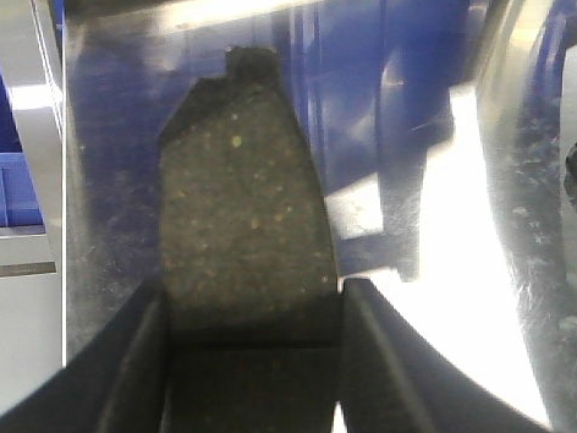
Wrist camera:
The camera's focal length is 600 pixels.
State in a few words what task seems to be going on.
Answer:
Picking up or moving a dark item
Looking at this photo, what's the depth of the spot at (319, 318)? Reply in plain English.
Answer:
The camera is 0.116 m from the spot at (319, 318).
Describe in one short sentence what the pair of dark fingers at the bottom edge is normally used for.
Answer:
They are normally used for gripping and holding objects.
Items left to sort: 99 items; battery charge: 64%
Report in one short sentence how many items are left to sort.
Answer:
There are 99 items left to sort.
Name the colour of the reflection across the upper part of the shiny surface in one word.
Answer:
Blue
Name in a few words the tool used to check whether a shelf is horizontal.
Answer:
A spirit level
